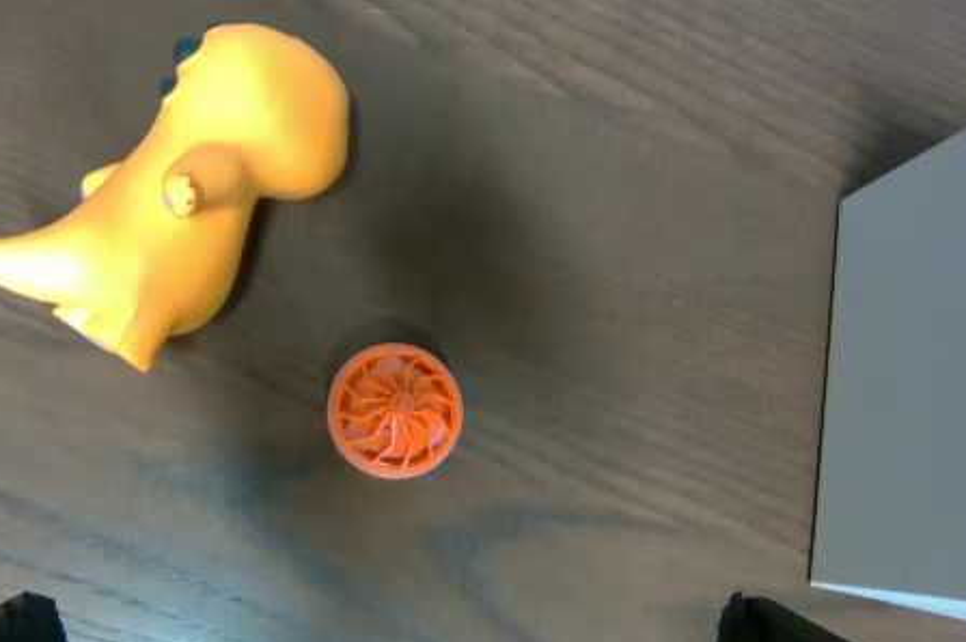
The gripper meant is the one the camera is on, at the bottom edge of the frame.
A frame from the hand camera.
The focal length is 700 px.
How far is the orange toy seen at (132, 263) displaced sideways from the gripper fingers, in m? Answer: left by 0.081
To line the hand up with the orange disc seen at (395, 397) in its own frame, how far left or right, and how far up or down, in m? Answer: right by 0.004 / down by 0.047
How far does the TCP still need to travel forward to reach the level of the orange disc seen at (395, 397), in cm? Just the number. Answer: 16.3
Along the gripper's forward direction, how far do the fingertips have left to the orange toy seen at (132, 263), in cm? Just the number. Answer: 14.9
